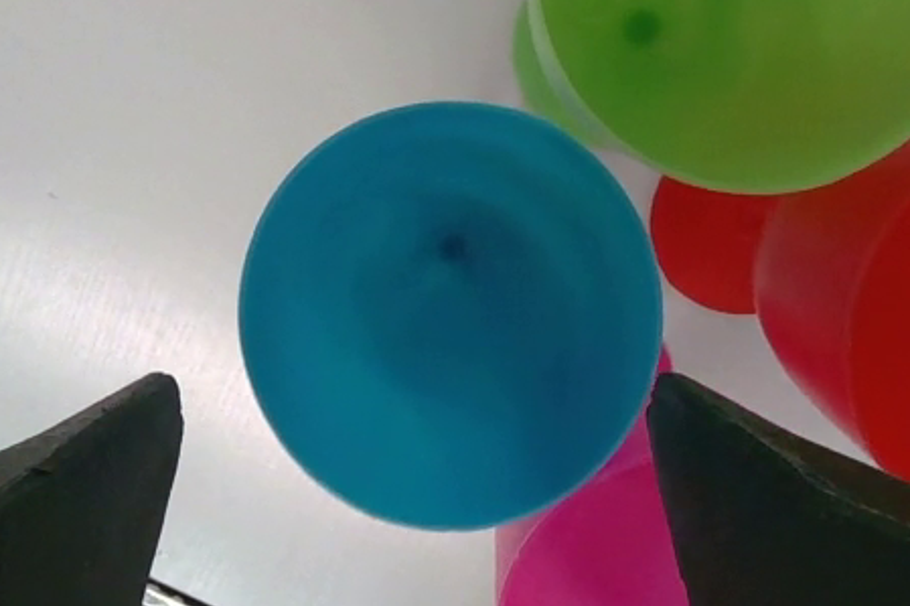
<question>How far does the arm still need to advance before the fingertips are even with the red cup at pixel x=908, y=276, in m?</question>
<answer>0.015 m.</answer>
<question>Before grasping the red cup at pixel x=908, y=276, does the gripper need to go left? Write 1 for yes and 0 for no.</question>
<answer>0</answer>
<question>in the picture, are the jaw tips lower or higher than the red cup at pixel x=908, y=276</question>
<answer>Lower.</answer>
